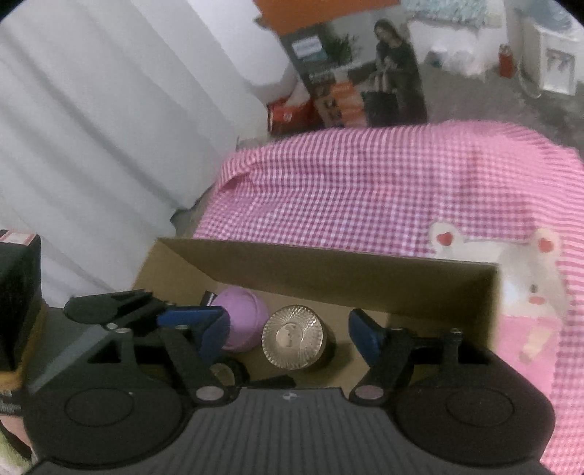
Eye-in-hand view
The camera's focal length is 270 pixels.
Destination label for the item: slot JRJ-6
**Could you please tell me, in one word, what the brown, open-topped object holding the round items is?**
Box

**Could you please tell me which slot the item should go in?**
Slot JRJ-6

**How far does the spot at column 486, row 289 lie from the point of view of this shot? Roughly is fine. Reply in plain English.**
It's 13 cm away.

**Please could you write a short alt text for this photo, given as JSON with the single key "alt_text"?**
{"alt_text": "A black gripper over an open brown box holding round items, on a pink patterned cloth"}

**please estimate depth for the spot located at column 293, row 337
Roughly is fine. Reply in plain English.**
About 22 cm from the camera.

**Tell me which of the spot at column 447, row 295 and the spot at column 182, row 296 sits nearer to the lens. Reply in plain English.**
The spot at column 447, row 295 is nearer the lens.

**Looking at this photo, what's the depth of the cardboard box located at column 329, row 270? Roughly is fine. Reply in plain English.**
About 20 cm from the camera.

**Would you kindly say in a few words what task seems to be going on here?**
Handling round items in a box

